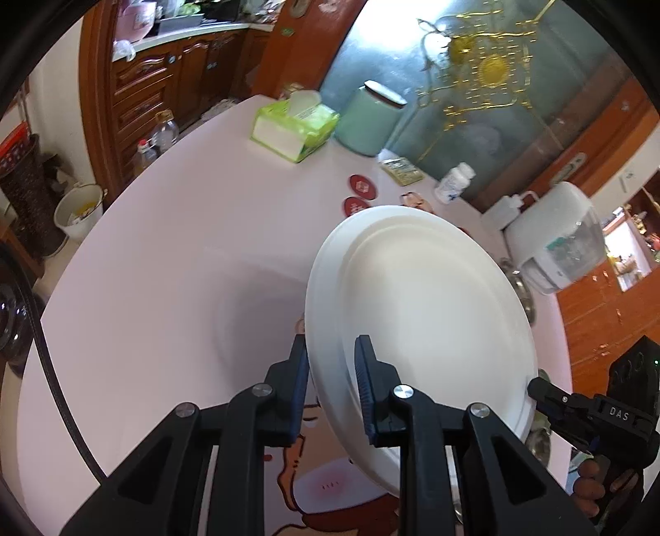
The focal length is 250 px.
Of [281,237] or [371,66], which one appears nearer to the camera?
[281,237]

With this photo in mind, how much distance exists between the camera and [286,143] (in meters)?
0.348

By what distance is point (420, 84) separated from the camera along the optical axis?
1.362 feet

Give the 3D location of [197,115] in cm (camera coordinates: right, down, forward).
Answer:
(-87.6, -110.4, 127.1)

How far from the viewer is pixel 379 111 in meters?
0.378

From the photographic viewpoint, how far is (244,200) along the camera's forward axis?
296 mm

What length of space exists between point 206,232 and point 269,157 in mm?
174

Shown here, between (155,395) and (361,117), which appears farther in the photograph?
(361,117)

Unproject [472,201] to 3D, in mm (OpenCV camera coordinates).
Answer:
(427, -232, 643)

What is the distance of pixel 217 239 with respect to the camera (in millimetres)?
257

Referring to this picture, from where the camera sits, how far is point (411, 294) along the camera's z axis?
180 millimetres

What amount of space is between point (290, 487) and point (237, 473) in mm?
187

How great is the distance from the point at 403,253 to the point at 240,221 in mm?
190

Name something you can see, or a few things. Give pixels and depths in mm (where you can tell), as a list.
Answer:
- white appliance (557, 239)
- plain white plate (429, 322): 174 mm
- green tissue pack (295, 124): 326 mm

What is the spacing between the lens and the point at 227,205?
0.283 metres

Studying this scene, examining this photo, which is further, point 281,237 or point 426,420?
point 281,237

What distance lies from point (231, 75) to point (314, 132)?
68.41 inches

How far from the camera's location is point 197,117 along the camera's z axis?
129.1 centimetres
